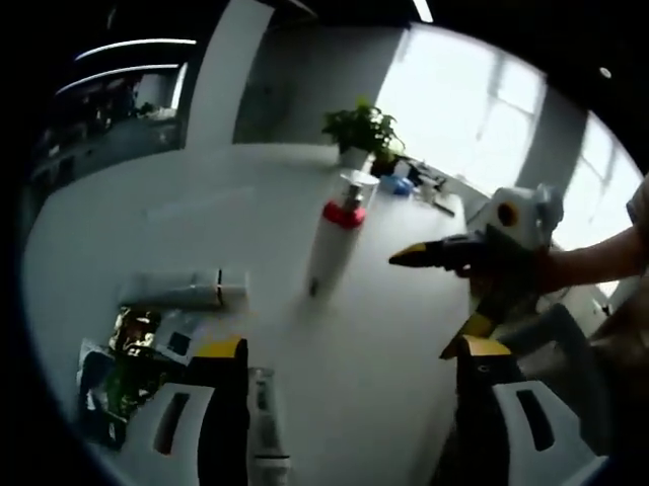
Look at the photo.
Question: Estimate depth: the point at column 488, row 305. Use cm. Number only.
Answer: 15.6

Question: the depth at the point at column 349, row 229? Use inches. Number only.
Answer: 8.0

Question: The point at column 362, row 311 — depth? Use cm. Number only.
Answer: 28.0

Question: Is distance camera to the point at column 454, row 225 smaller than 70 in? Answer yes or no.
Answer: yes

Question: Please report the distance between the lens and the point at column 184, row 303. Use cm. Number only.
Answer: 18.6

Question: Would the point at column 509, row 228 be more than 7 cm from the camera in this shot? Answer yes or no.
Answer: yes

